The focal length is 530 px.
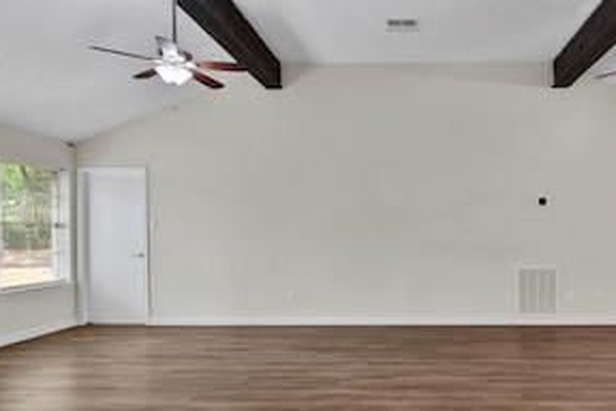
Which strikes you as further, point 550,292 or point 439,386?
point 550,292

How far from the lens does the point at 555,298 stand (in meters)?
6.16

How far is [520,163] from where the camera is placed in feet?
20.8

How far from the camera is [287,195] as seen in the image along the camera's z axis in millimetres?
6890

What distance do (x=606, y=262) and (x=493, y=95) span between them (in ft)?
8.27

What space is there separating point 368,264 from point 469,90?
2.51m

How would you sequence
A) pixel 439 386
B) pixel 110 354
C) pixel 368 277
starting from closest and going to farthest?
1. pixel 439 386
2. pixel 110 354
3. pixel 368 277

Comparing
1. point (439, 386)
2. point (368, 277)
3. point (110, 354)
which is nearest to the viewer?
point (439, 386)

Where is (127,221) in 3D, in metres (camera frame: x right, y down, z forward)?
(-2.21, 0.24, 7.39)

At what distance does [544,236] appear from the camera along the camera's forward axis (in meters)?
6.23

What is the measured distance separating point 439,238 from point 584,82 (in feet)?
8.73

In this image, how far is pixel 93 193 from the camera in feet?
24.7

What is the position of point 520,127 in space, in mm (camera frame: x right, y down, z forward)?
(2699, -972, 6351)

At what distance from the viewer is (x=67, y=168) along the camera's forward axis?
743cm

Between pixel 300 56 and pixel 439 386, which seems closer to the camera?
pixel 439 386

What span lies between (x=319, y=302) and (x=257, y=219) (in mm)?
1313

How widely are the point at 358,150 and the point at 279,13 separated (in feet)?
6.69

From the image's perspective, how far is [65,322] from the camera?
729cm

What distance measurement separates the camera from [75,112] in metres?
6.64

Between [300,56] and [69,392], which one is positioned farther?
[300,56]

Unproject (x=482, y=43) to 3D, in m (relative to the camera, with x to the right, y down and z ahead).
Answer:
(1.97, -1.78, 5.73)

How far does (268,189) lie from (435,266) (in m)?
2.32

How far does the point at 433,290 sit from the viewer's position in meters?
6.47
